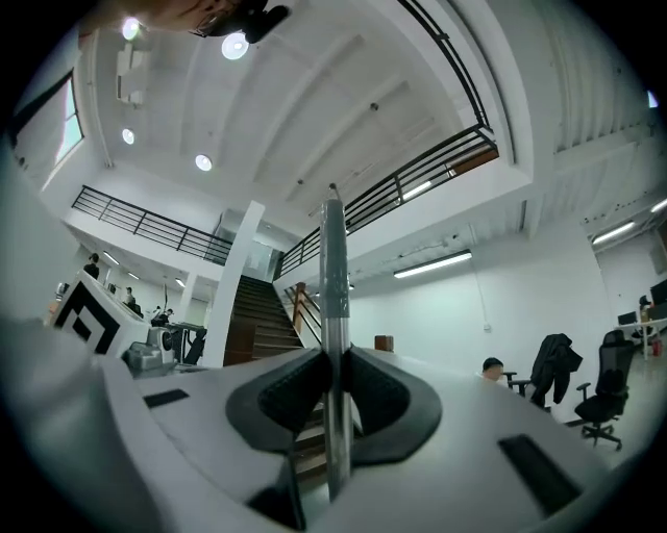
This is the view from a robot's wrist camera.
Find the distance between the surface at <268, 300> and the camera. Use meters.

3.77

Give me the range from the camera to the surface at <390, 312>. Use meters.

3.04

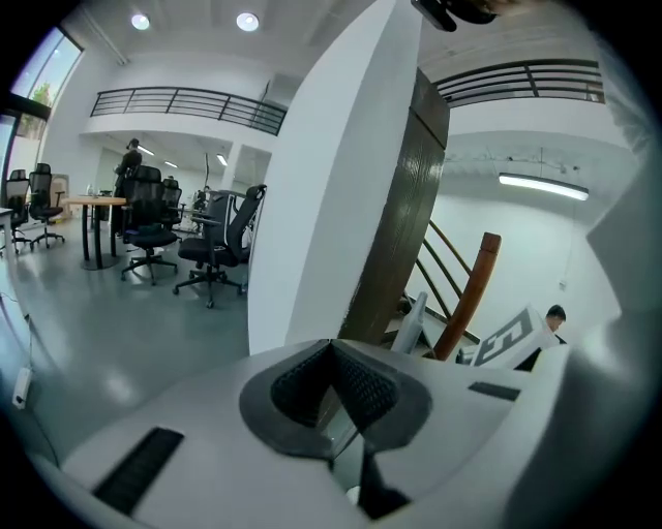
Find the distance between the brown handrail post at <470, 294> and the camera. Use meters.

1.02

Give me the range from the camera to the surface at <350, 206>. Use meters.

0.20

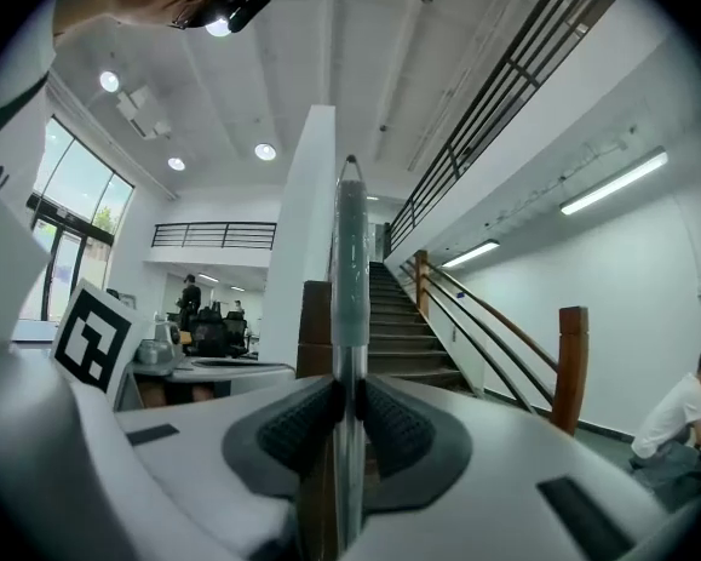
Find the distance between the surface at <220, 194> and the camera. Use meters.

5.04

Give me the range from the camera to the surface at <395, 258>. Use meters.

4.16

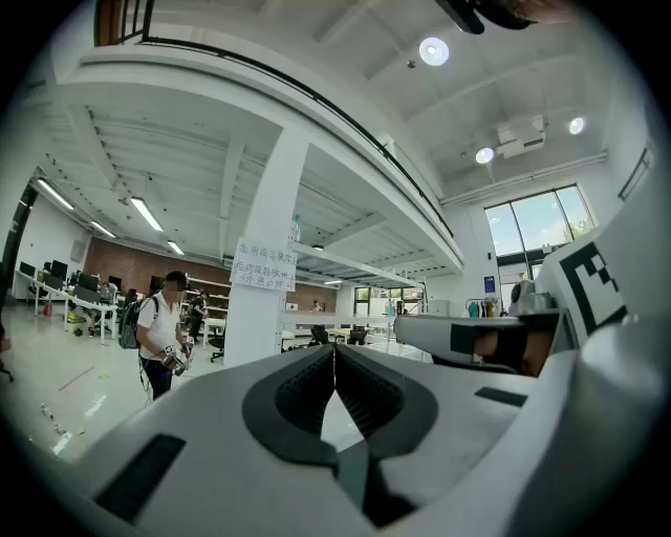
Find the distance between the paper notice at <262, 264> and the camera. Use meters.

0.69

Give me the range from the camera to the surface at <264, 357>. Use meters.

0.64

